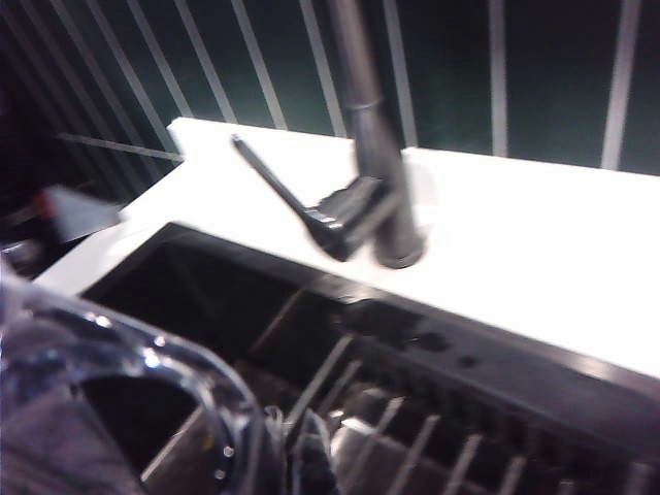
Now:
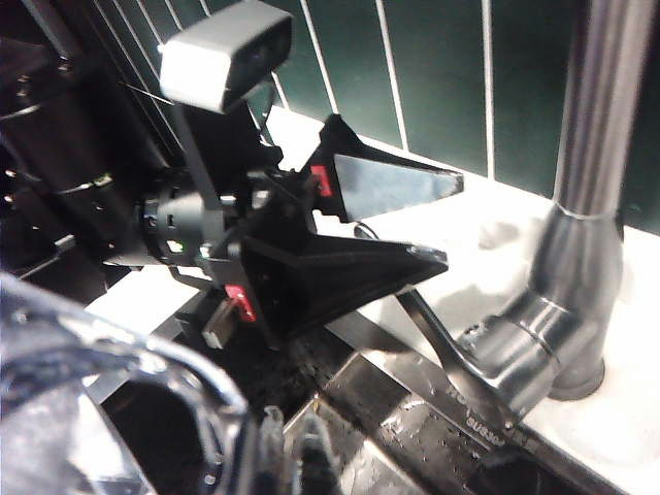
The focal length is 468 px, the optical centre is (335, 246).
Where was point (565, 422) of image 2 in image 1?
[402, 280]
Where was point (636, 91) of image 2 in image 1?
[364, 18]
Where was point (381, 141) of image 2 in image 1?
[264, 127]
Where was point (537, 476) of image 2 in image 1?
[382, 310]
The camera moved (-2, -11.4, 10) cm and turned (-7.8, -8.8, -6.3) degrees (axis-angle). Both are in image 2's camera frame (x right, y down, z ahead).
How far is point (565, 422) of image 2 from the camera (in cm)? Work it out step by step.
Same point in image 1: (402, 280)
Lens distortion: small
With the camera's turn undone = (402, 280) rotated by (7.8, 8.8, 6.3) degrees = (477, 228)
Parallax in y = 228 - 422 = -194 px
Pixels from centre = 228 - 246 = -18 px
Depth = (focal length × move down - pixels from centre × move ahead) / parallax = (468 × (-11.4) - (-18) × 10) / (-194) = (-5335.2 - (-180)) / (-194) = -5155.2 / (-194) = 26.6 cm
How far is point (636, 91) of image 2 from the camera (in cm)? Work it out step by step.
Same point in image 1: (364, 18)
Lens distortion: small
With the camera's turn undone = (364, 18) rotated by (7.8, 8.8, 6.3) degrees = (475, -65)
Parallax in x = 475 - 636 = -161 px
Pixels from centre = 475 - 335 = 140 px
Depth = (focal length × move right - pixels from centre × move ahead) / parallax = (468 × (-2) - 140 × 10) / (-161) = (-936 - 1400) / (-161) = -2336 / (-161) = 14.5 cm
